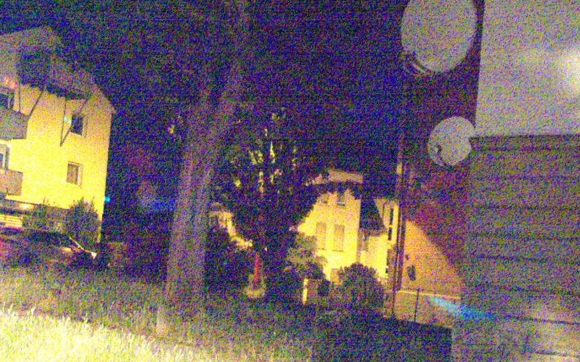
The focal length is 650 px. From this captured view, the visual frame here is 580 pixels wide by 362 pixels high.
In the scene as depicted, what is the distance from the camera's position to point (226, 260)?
21293 millimetres

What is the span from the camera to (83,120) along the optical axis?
3648cm

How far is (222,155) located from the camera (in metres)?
12.3

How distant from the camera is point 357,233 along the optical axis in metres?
43.1

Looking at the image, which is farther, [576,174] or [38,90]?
[38,90]

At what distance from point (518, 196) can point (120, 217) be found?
4803 cm

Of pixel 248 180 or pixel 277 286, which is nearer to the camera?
pixel 277 286

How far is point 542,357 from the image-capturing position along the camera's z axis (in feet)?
22.7

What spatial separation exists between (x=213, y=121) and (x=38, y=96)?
80.3ft

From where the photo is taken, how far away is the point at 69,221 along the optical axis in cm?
3154

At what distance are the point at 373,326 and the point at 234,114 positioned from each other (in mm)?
5596

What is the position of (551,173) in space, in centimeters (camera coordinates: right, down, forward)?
(274, -6, 724)

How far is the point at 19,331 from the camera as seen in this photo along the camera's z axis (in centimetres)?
716

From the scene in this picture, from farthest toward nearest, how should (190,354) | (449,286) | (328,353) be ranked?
(449,286), (328,353), (190,354)

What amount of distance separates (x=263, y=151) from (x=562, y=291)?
643 inches

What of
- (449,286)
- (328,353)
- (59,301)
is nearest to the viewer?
(328,353)

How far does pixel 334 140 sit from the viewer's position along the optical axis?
72.8 feet

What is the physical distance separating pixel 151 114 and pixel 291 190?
5.45 meters

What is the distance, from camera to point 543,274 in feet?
23.4

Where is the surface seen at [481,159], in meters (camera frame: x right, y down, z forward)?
(2.11, -0.21, 7.58)

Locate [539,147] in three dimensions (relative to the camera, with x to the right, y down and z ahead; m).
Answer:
(2.65, -0.32, 7.35)

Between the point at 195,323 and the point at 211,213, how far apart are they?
2.45 meters

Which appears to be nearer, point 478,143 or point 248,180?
point 478,143
